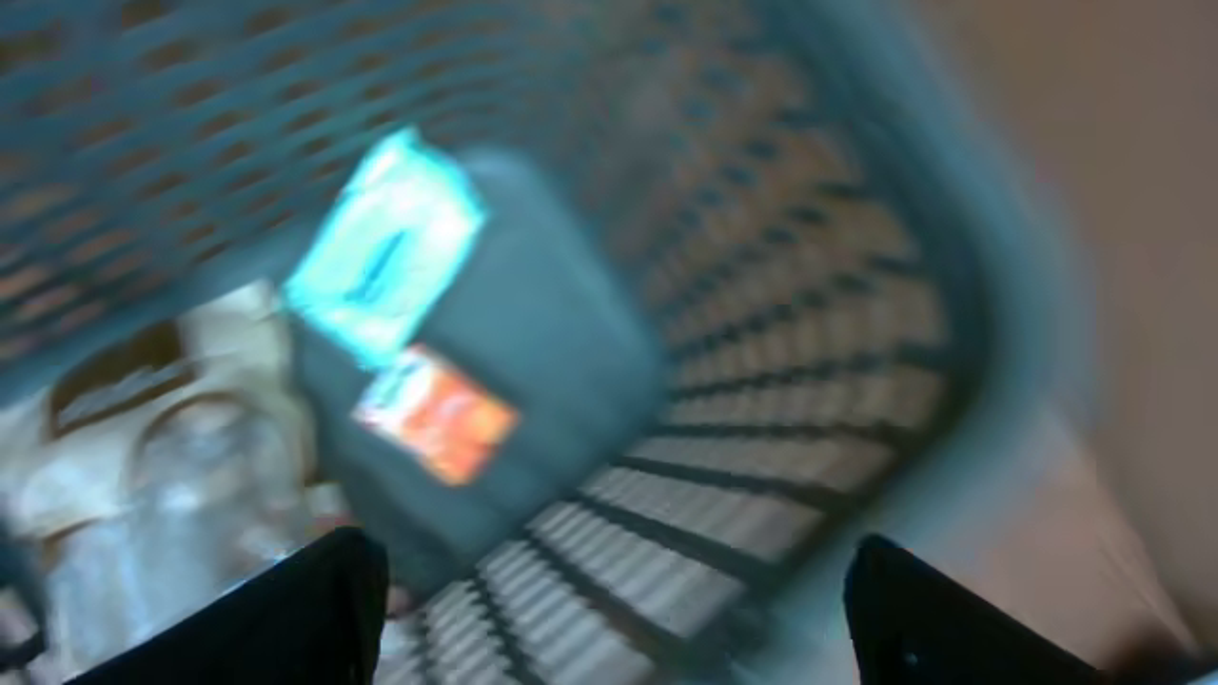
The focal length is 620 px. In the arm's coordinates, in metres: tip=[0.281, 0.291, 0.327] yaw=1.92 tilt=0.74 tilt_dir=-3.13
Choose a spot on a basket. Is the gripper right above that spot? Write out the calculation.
Basket: pixel (836, 362)
Where the gripper would land: (465, 509)
Offset right in the image ≈ 0.140 m
Offset up in the image ≈ 0.066 m
Image right, in the arm's axes = (cos(yaw), sin(yaw)) = (cos(1.92), sin(1.92)) = (-0.342, 0.940)
Image up, in the arm's axes = (-sin(yaw), cos(yaw)) = (-0.940, -0.342)
Move = offset right × image right + offset up × image up = 0.140 × (-0.342, 0.940) + 0.066 × (-0.940, -0.342) = (-0.110, 0.109) m
Target = tip + move = (0.281, 0.291) + (-0.110, 0.109) = (0.171, 0.400) m
Length of the move = √((-0.110)² + 0.109²) = 0.155 m
Lined up (within 0.02 m)? 0.155 ≥ 0.02, so no
